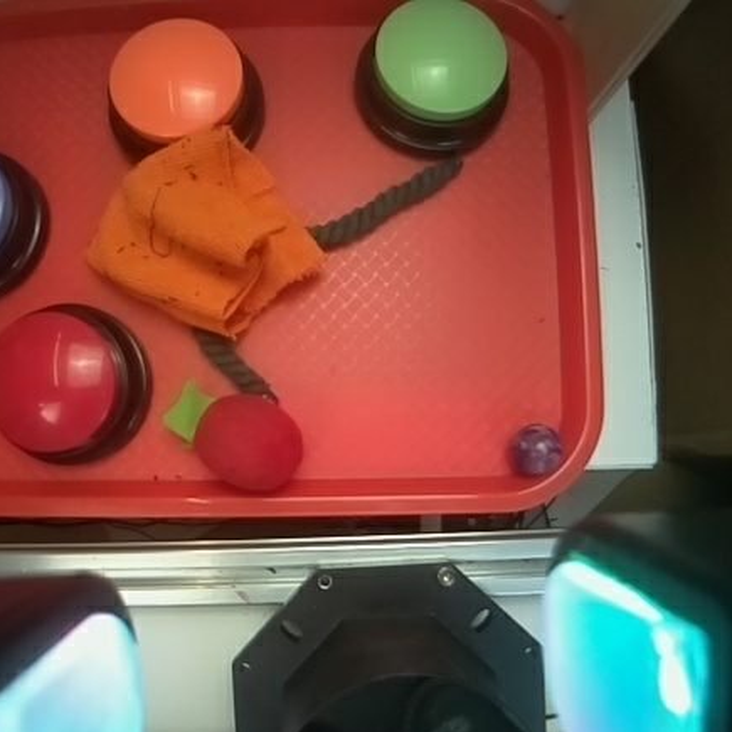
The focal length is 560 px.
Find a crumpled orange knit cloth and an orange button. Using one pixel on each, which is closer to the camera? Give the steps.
Crumpled orange knit cloth: at (204, 236), depth ≈ 25.0 cm
Orange button: at (177, 79), depth ≈ 28.0 cm
Compare the depths: 25.0 < 28.0
Answer: crumpled orange knit cloth
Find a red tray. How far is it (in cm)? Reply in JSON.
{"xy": [472, 303], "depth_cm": 30.5}
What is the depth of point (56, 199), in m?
0.31
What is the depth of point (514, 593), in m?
0.28
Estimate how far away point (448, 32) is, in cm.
27.4
